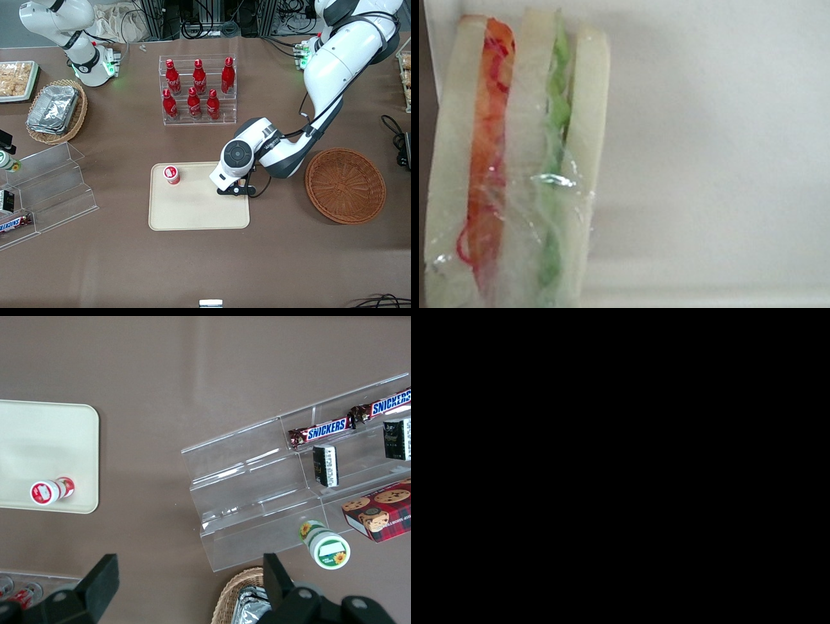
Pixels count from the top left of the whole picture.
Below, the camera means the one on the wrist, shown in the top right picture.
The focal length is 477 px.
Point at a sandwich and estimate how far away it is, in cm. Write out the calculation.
Pixel: (517, 207)
Opposite edges: (426, 208), (589, 229)
Size in pixels = √((589 - 426)² + (229 - 208)²) = 164 px
Real size ≈ 4.2 cm
Distance from the camera = focal length × real size / size in pixels = 477 × 4.2 / 164 = 12.2 cm
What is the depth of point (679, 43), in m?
0.193
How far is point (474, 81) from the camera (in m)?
0.142
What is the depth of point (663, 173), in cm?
21.3
